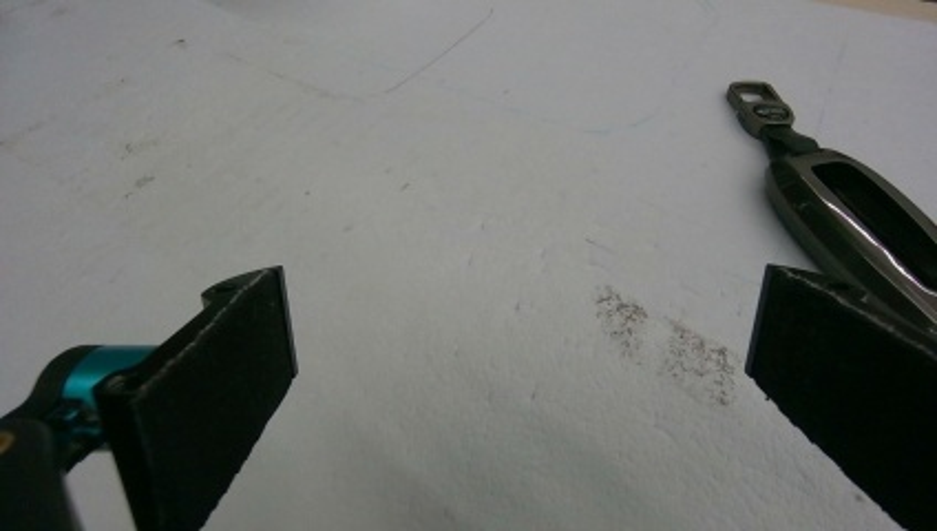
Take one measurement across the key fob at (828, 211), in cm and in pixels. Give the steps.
True size ≈ 4.1 cm
Opposite edges: (800, 247), (866, 166)
Apparent size = √((866 − 800)² + (247 − 166)²) = 104 px
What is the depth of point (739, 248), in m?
0.185
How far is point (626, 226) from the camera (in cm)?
19.4
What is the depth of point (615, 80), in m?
0.261
